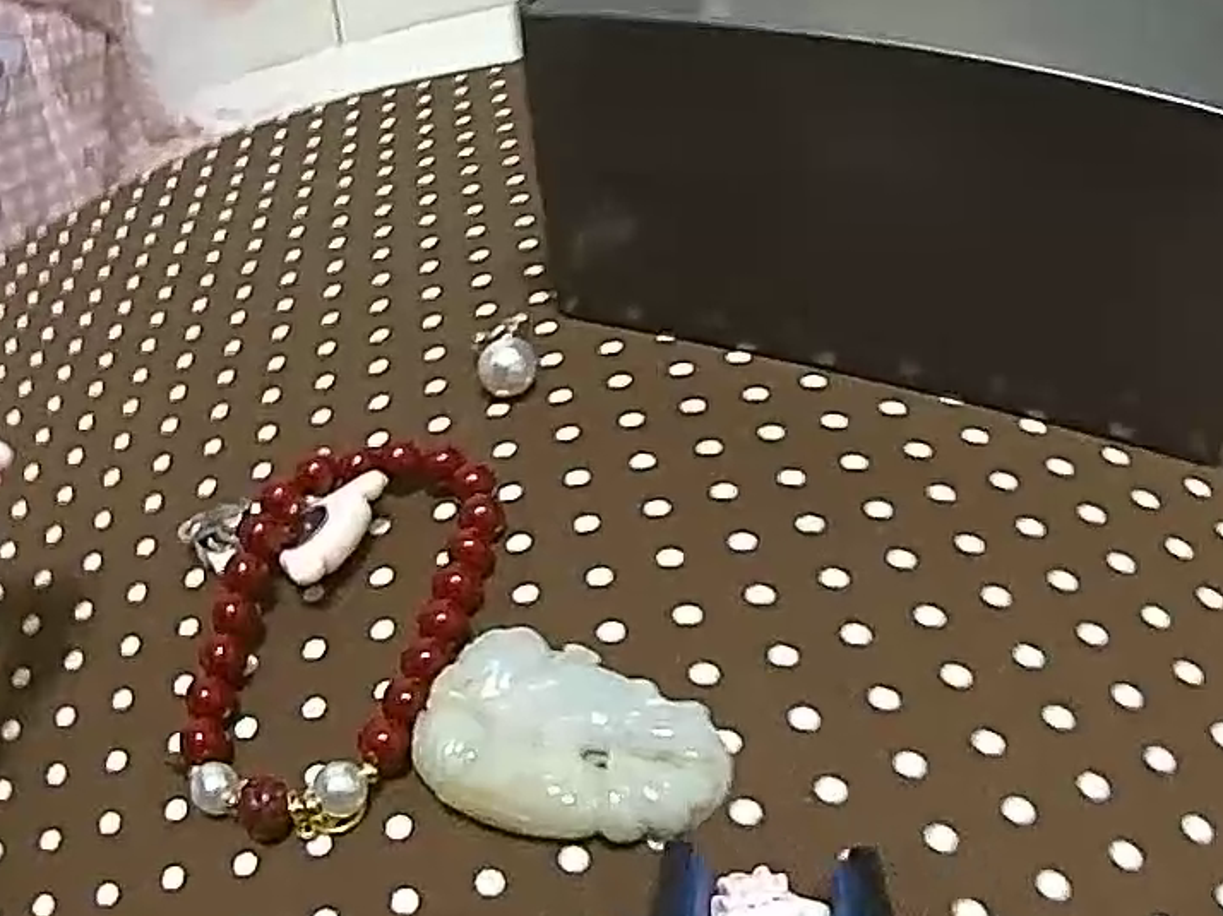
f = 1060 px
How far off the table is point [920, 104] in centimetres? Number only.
5.9
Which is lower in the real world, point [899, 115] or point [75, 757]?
point [75, 757]
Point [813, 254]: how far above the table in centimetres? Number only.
2.6
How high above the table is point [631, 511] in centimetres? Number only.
0.0
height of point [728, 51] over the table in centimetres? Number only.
6.4
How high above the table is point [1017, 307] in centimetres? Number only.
2.4
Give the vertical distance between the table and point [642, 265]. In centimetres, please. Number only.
1.6
